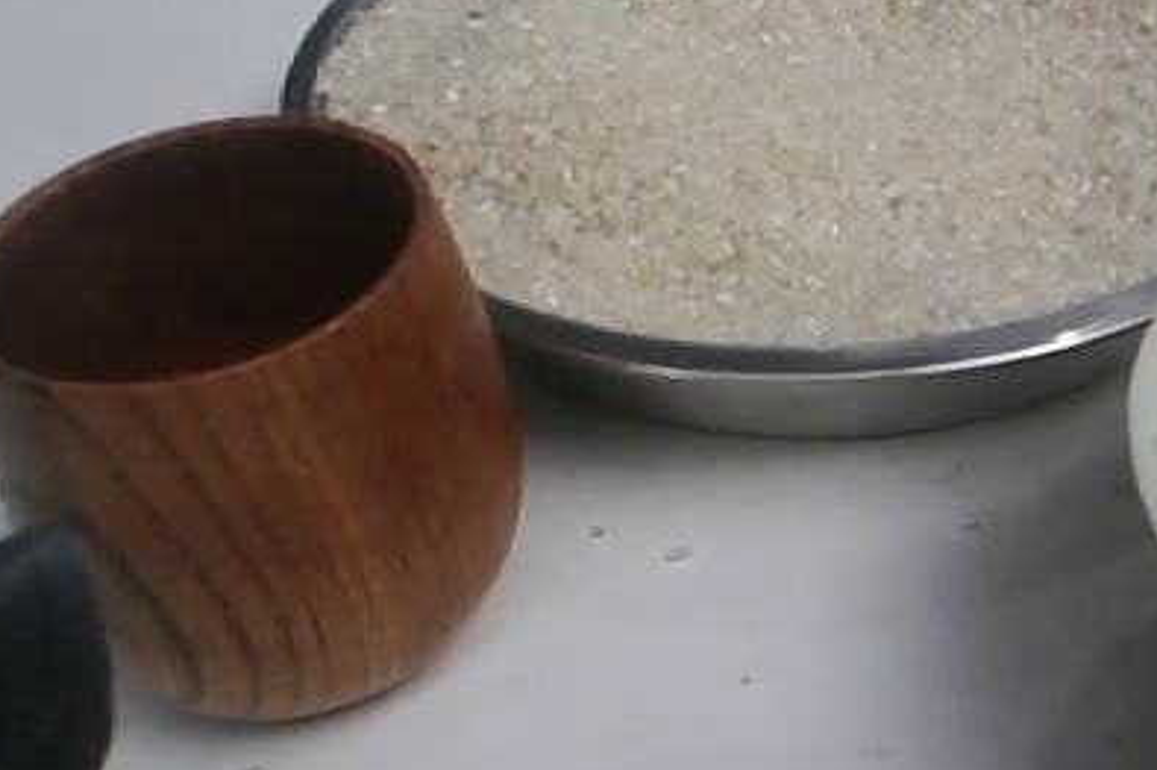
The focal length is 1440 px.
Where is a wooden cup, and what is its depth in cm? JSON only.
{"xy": [221, 330], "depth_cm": 24.5}
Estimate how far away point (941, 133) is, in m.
0.299
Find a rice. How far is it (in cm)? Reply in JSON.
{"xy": [809, 95], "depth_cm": 30.9}
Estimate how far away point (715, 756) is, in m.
0.221
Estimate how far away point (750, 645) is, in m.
0.236
